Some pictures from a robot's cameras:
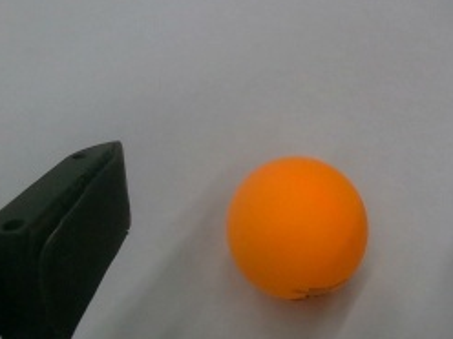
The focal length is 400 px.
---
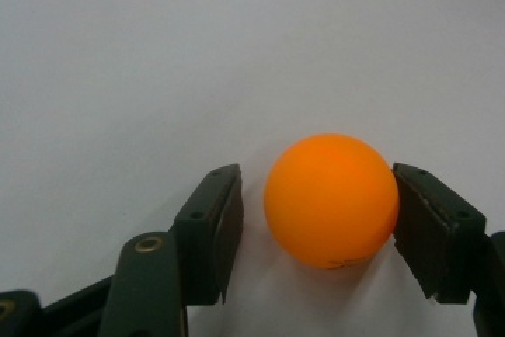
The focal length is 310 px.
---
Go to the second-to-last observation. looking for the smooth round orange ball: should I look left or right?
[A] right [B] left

A

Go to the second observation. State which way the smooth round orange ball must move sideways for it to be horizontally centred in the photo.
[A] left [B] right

A

